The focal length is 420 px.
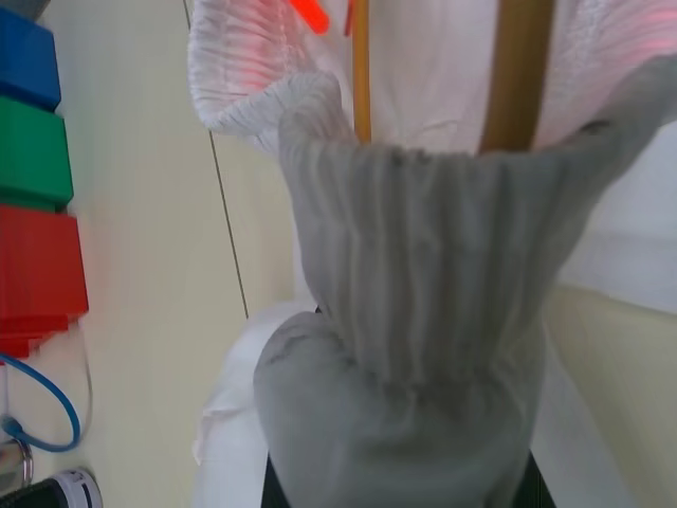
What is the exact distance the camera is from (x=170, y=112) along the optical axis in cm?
33.1

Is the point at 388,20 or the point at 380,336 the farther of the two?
the point at 388,20

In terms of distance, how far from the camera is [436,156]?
0.08 metres

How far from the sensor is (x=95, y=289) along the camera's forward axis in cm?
38.4

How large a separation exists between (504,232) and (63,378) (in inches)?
17.87

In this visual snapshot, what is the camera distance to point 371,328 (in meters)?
0.08

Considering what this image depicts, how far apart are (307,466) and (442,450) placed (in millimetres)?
22

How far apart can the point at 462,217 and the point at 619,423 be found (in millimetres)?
96

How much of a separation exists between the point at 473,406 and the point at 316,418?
0.03m

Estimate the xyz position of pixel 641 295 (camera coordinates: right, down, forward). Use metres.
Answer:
(0.092, 0.012, 0.126)

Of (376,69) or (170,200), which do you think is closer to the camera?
(376,69)

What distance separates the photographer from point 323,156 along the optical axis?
0.284 ft

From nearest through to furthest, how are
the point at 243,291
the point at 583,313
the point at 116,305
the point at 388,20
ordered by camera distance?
1. the point at 583,313
2. the point at 388,20
3. the point at 243,291
4. the point at 116,305

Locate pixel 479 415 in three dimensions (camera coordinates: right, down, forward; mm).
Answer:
(24, 28, 72)

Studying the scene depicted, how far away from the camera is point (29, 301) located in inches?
14.04

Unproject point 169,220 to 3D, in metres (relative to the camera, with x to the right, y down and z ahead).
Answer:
(-0.128, -0.027, 0.319)

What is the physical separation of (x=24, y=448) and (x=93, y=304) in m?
0.19

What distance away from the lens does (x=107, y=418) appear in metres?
0.35

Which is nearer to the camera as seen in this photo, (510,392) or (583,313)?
(510,392)

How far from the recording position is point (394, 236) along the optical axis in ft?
0.27

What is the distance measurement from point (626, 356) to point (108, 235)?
391 mm

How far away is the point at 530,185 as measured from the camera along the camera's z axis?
8.6cm

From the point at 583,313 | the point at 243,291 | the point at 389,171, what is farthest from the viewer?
the point at 243,291
